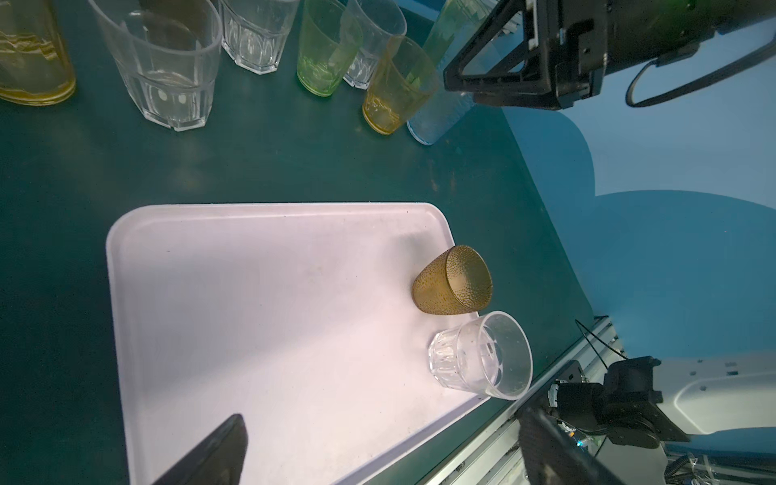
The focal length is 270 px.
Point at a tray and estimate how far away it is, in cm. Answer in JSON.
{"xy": [268, 320], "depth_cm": 25.8}
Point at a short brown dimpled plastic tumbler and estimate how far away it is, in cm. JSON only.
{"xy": [454, 285], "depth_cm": 29.3}
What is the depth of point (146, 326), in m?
0.211
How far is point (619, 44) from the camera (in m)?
0.160
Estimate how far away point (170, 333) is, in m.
0.218
